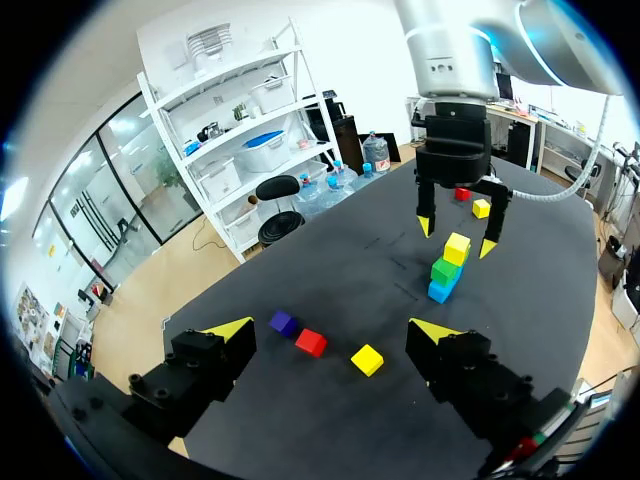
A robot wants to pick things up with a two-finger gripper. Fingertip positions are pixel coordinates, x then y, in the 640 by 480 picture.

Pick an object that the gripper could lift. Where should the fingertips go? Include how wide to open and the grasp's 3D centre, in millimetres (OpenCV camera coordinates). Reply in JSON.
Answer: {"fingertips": [[354, 375], [382, 349]], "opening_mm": 53, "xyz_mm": [52, 161, 252]}

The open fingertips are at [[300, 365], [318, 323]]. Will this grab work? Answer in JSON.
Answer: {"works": true}

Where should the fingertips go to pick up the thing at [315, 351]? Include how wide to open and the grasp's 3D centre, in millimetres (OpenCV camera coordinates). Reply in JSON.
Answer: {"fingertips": [[294, 349], [334, 341]], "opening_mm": 64, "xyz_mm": [-24, 153, 291]}

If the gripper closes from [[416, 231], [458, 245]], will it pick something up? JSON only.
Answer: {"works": false, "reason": "finger_hits_object"}

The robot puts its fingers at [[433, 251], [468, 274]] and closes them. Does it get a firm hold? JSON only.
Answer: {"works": true}

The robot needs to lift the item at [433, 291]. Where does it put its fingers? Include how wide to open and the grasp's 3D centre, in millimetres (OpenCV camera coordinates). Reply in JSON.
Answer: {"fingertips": [[434, 255], [465, 272]], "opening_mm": 56, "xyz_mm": [172, 28, 267]}

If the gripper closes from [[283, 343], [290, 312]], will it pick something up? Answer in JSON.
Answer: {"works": true}

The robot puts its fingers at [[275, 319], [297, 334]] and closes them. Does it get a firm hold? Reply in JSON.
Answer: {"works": true}

